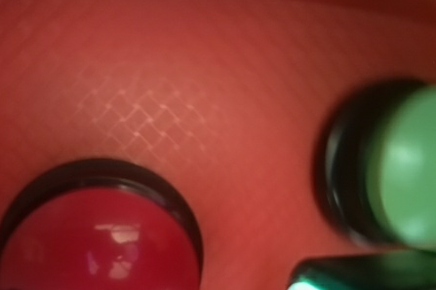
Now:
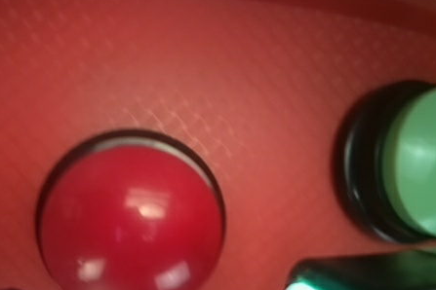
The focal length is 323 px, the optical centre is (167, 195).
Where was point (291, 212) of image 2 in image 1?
[271, 228]
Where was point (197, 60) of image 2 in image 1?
[165, 71]
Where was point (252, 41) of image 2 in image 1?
[225, 45]
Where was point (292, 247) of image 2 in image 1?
[272, 263]
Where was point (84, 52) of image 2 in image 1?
[34, 69]
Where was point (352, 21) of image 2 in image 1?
[336, 16]
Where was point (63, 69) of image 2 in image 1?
[12, 91]
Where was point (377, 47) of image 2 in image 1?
[363, 43]
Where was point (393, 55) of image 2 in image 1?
[379, 52]
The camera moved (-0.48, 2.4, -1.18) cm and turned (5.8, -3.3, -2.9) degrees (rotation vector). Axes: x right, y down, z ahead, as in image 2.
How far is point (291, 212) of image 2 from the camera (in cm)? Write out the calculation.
Same point in image 1: (271, 228)
Lens distortion: small
Corrected for the turn = (271, 228) rotated by (-5.8, 3.3, 2.9) degrees = (291, 268)
Shift in y = 268 - 212 = 56 px
Pixels from centre = 268 - 195 = 73 px
Depth = (focal length · move down - pixels from centre · move ahead) / shift = (323 · 2.4 - 73 · (-1.18)) / 56 = (775.2 - (-86.14)) / 56 = 861.34 / 56 = 15.4 cm
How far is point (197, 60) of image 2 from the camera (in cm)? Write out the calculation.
Same point in image 1: (165, 71)
Lens distortion: small
Corrected for the turn = (165, 71) rotated by (-5.8, 3.3, 2.9) degrees = (189, 108)
Shift in y = 108 - 60 = 48 px
Pixels from centre = 108 - 195 = -87 px
Depth = (focal length · move down - pixels from centre · move ahead) / shift = (323 · 2.4 - (-87) · (-1.18)) / 48 = (775.2 - 102.66) / 48 = 672.54 / 48 = 14.0 cm
